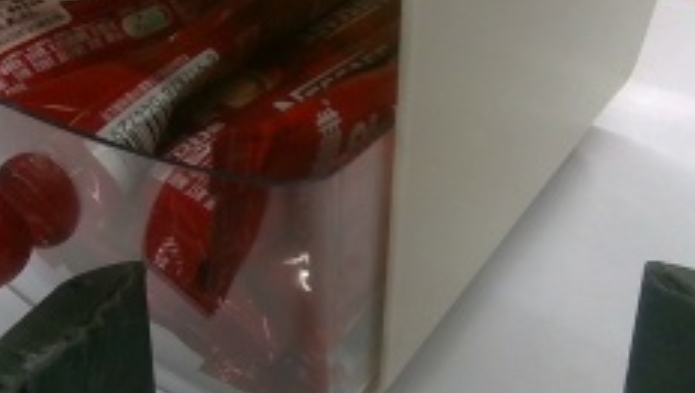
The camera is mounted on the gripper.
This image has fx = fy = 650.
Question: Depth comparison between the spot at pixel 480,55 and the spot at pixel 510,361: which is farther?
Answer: the spot at pixel 510,361

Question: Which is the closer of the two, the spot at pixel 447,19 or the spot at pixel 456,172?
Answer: the spot at pixel 447,19

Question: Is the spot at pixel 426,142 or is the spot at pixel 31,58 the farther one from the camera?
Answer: the spot at pixel 31,58

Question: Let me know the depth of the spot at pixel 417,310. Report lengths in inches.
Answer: roughly 4.8 in

